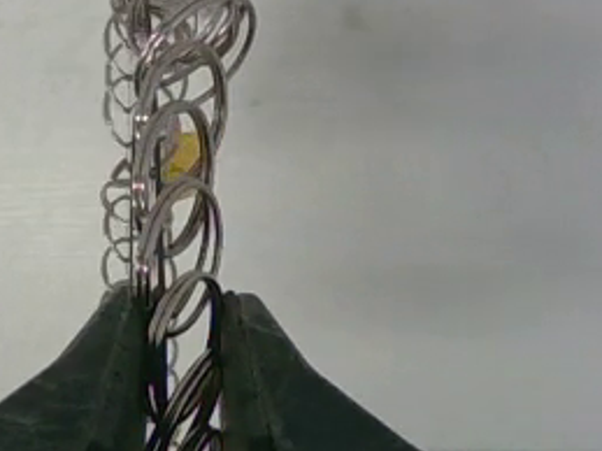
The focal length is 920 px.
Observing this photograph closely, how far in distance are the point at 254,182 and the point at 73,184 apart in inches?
3.03

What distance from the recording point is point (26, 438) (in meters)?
0.081

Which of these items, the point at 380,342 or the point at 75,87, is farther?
the point at 380,342

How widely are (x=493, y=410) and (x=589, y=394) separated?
42 mm

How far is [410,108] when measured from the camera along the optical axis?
1.234ft

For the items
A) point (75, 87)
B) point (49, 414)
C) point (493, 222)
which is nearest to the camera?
point (49, 414)

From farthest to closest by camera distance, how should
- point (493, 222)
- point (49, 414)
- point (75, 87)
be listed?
1. point (493, 222)
2. point (75, 87)
3. point (49, 414)

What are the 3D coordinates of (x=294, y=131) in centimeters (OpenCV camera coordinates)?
(-0.3, -3.9, 37.8)

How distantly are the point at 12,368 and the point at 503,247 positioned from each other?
22.4 cm

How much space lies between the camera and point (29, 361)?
1.345 feet

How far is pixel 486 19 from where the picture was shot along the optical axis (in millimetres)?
365

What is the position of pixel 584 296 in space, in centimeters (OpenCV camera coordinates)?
(12.0, 3.0, 40.7)

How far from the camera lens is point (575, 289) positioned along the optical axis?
0.405 metres

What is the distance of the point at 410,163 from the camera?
38.4cm

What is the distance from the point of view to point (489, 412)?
1.394 ft

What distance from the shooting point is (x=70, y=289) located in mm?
398

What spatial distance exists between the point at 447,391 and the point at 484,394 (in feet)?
0.054

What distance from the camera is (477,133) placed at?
381mm

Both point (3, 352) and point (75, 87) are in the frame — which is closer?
point (75, 87)

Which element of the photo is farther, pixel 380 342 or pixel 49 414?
pixel 380 342

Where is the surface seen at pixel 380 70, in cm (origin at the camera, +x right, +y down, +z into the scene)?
(3.1, -6.2, 37.0)

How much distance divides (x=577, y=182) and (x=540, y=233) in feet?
0.085

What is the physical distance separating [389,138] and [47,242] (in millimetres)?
152
